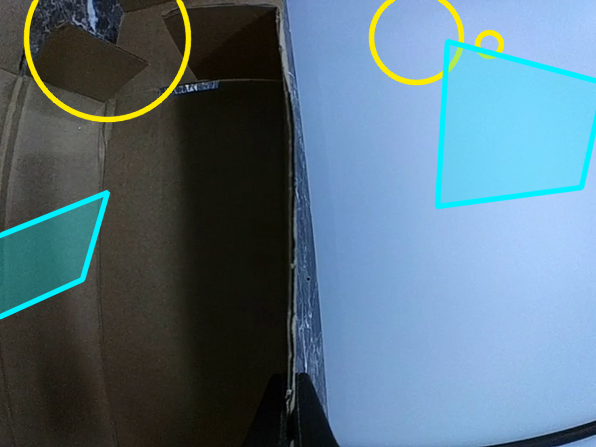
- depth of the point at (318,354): 582 mm
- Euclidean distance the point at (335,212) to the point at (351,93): 247 mm
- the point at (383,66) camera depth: 586 mm
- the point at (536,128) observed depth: 502 mm
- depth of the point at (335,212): 627 mm
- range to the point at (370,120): 600 mm
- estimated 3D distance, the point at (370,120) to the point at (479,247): 333 mm
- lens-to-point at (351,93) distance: 607 mm
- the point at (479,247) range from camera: 552 mm
